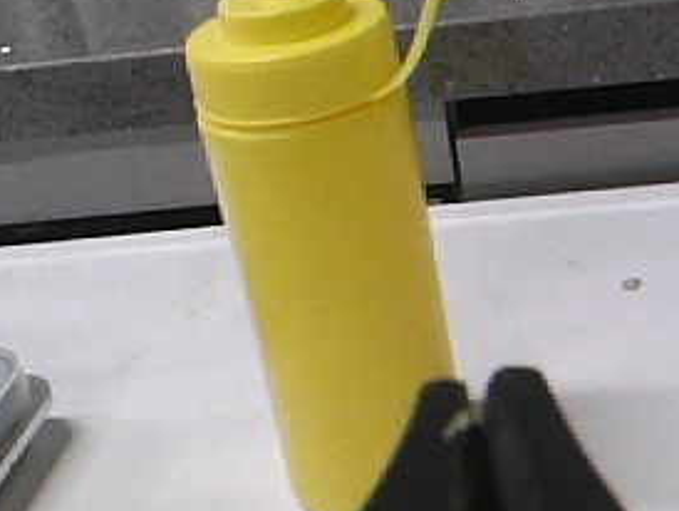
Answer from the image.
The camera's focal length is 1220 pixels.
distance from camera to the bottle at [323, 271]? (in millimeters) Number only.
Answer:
364
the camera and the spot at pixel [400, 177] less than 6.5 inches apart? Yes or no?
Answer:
No.
